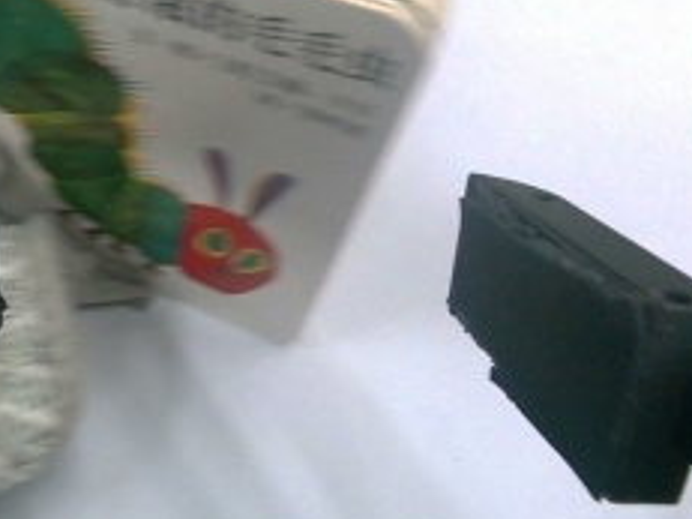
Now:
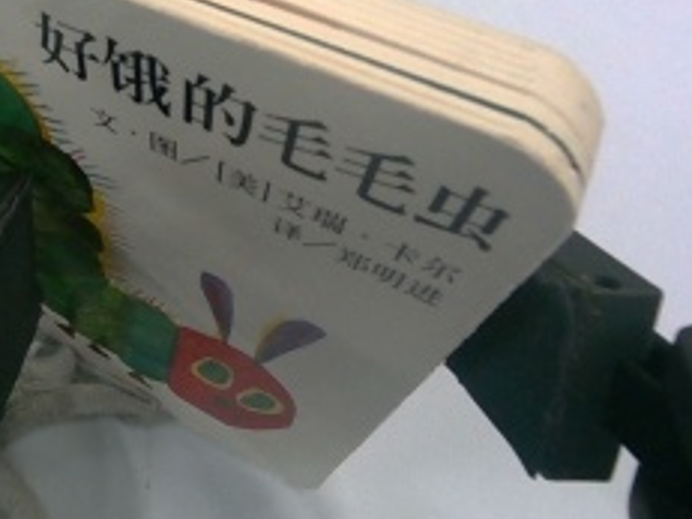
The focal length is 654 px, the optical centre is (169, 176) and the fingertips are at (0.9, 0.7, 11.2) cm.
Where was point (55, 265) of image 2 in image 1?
[84, 168]
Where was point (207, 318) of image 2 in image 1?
[209, 190]
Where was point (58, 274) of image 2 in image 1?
[91, 178]
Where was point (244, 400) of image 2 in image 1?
[237, 264]
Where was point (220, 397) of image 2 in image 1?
[218, 266]
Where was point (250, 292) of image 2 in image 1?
[241, 157]
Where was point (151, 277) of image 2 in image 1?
[169, 161]
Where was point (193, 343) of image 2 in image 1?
[197, 217]
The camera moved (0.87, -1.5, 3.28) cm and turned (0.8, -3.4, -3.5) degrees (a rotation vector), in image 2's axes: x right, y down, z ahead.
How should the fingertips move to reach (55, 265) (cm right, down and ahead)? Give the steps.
Same point in image 1: (84, 168)
Lens distortion: small
With the camera's turn undone = (84, 168) rotated by (-0.8, 3.4, 3.5) degrees = (124, 173)
Shift in y = 173 − 265 = -92 px
Pixels from centre = 173 − 176 = -3 px
Depth = (focal length × move down − pixels from centre × move ahead) / shift = (654 × (-1.5) − (-3) × 3.28) / (-92) = (-981 − (-9.84)) / (-92) = -971.16 / (-92) = 10.6 cm
Right of the camera = (x − centre x) × depth / focal length = (55 − 169) × 10.6 / 654 = -1.8 cm
Down from the camera = (y − centre y) × depth / focal length = (265 − 176) × 10.6 / 654 = 1.4 cm
From the fingertips = (right, down, depth) − fingertips = (-1.8, 1.4, 10.6) − (0.9, 0.7, 11.2) = (-2.7, 0.7, -0.6) cm
If I closed now, would that point be between the fingertips? maybe
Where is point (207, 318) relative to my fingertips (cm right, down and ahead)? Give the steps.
Same point in image 1: (209, 190)
Lens distortion: small
With the camera's turn undone = (209, 190) rotated by (-0.8, 3.4, 3.5) degrees = (247, 203)
Shift in y = 203 − 318 = -115 px
Pixels from centre = 203 − 176 = 27 px
Depth = (focal length × move down − pixels from centre × move ahead) / shift = (654 × (-1.5) − 27 × 3.28) / (-115) = (-981 − 88.56) / (-115) = -1069.56 / (-115) = 9.3 cm
Right of the camera = (x − centre x) × depth / focal length = (207 − 169) × 9.3 / 654 = 0.5 cm
Down from the camera = (y − centre y) × depth / focal length = (318 − 176) × 9.3 / 654 = 2.0 cm
From the fingertips = (right, down, depth) − fingertips = (0.5, 2.0, 9.3) − (0.9, 0.7, 11.2) = (-0.4, 1.3, -1.9) cm
If I closed now, would that point be between the fingertips? yes
